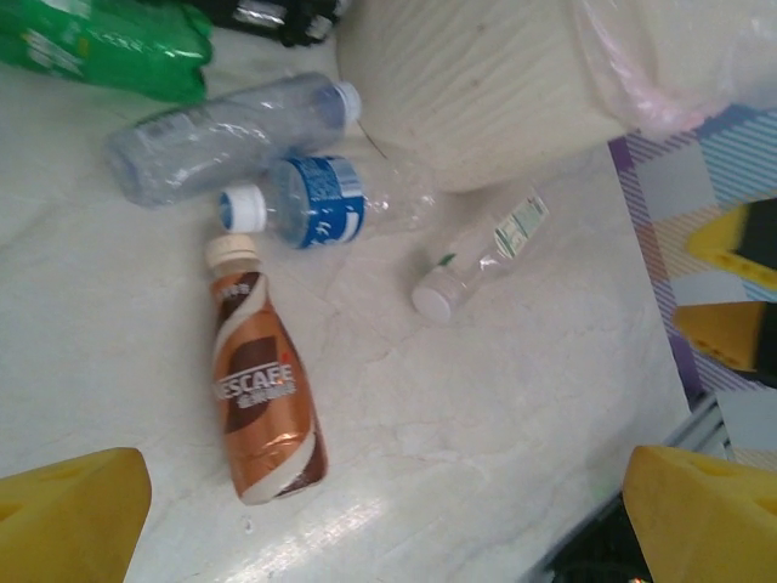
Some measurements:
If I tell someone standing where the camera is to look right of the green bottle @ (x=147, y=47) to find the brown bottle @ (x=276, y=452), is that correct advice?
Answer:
Yes.
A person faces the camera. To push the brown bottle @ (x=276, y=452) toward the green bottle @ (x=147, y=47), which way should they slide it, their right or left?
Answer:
Right.
